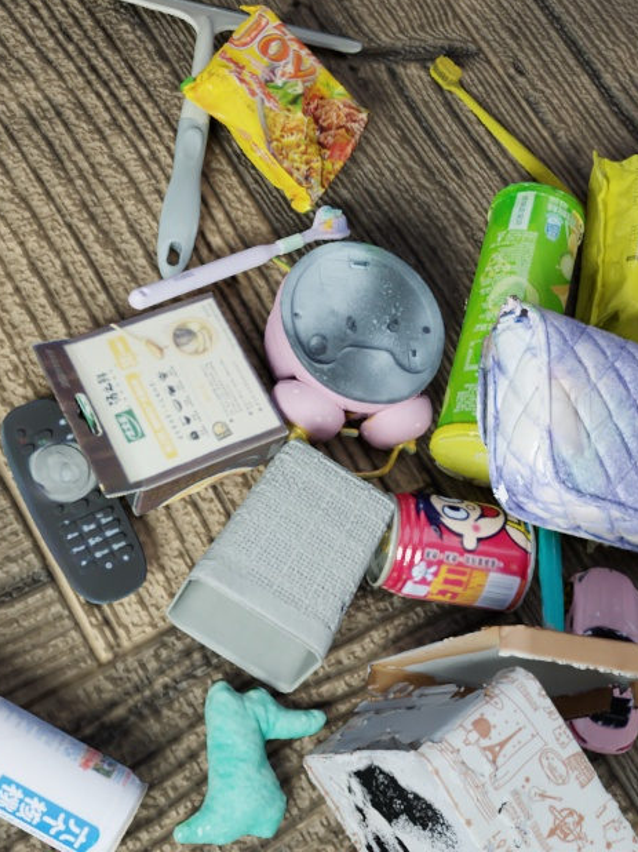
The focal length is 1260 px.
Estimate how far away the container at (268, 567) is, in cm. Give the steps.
Endpoints: (348, 469), (227, 659)
Actual size ≈ 13.5 cm
Apparent size = √((348 − 227)² + (659 − 469)²) = 225 px
Distance = focal length × actual size / apparent size = 1260 × 13.5 / 225 = 75.6 cm
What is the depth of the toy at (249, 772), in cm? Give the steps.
Endpoints: (262, 688), (224, 844)
Actual size ≈ 9.3 cm
Apparent size = √((262 − 224)² + (844 − 688)²) = 161 px
Distance = focal length × actual size / apparent size = 1260 × 9.3 / 161 = 72.8 cm
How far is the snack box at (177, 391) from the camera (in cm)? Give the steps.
Endpoints: (75, 438), (252, 363)
Actual size ≈ 12.0 cm
Apparent size = √((252 − 75)² + (438 − 363)²) = 192 px
Distance = focal length × actual size / apparent size = 1260 × 12.0 / 192 = 78.8 cm
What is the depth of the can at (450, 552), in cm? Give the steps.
Endpoints: (381, 542), (533, 569)
Actual size ≈ 9.8 cm
Apparent size = √((533 − 381)² + (569 − 542)²) = 154 px
Distance = focal length × actual size / apparent size = 1260 × 9.8 / 154 = 80.2 cm
